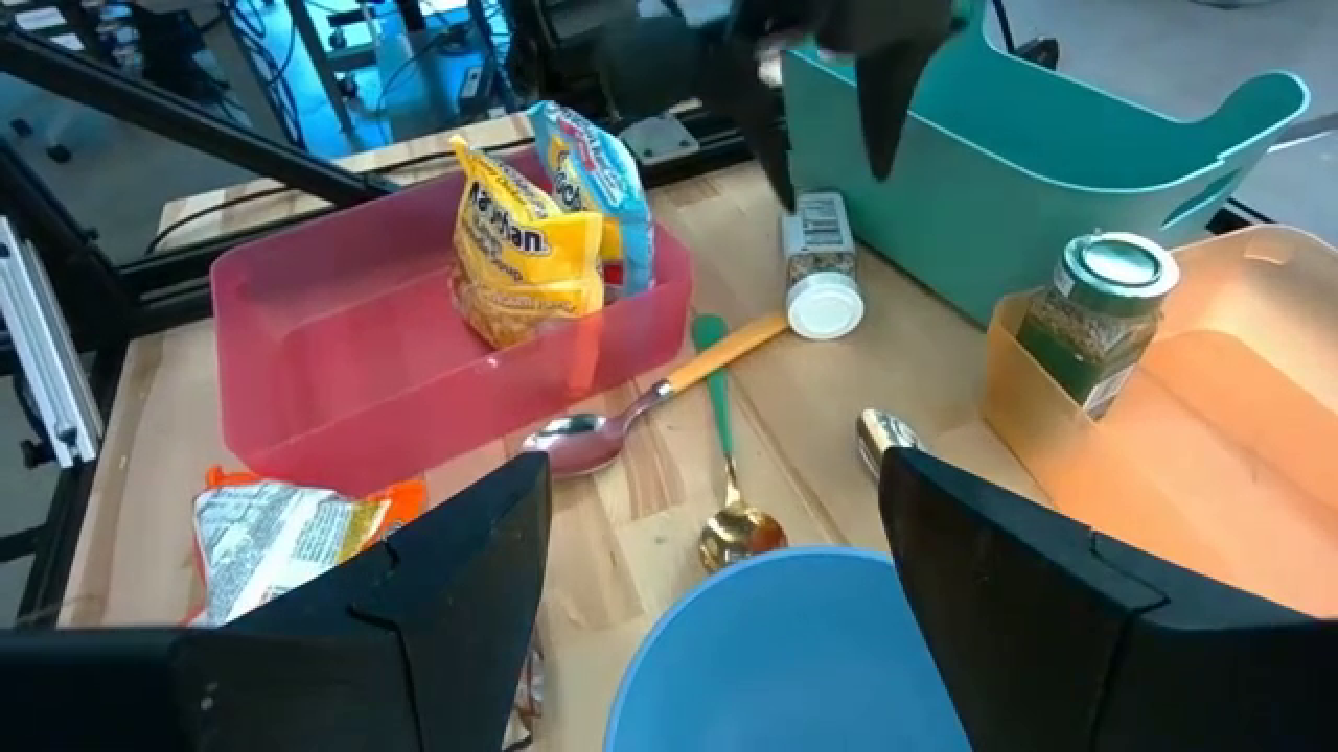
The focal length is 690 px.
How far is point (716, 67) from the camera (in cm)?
26.8
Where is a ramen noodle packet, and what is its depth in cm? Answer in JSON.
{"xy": [582, 153], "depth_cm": 38.6}
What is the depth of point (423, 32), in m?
2.501
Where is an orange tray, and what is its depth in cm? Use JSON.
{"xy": [1196, 477], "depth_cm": 33.7}
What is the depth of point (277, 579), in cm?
27.4
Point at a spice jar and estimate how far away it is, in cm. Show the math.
Pixel: (1094, 314)
Edge pixels: (1054, 379), (1144, 239)
Size in pixels = √((1144 − 1054)² + (379 − 239)²) = 166 px
Physical size ≈ 7.1 cm
Depth = focal length × physical size / size in pixels = 690 × 7.1 / 166 = 29.5 cm
